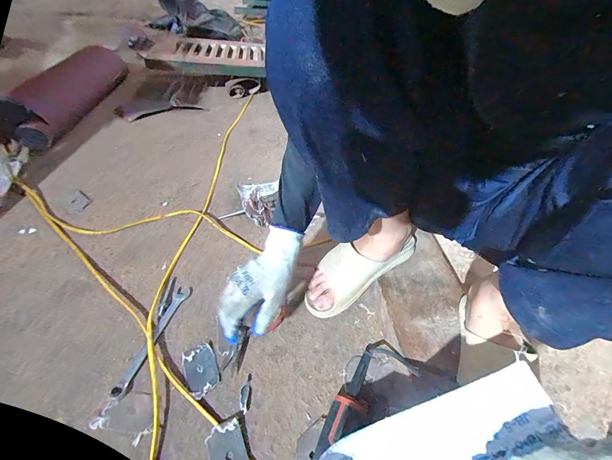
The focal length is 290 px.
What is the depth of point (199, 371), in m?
0.433
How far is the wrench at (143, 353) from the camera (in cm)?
46.7
